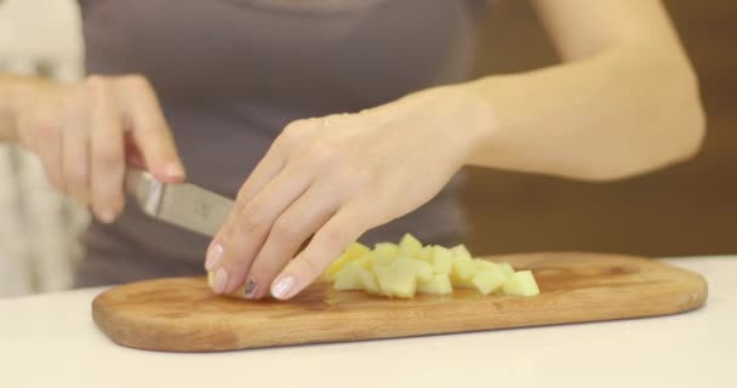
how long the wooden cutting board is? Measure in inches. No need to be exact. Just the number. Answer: 14
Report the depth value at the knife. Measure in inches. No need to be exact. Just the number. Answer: 40
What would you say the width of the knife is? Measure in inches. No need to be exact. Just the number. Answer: 1
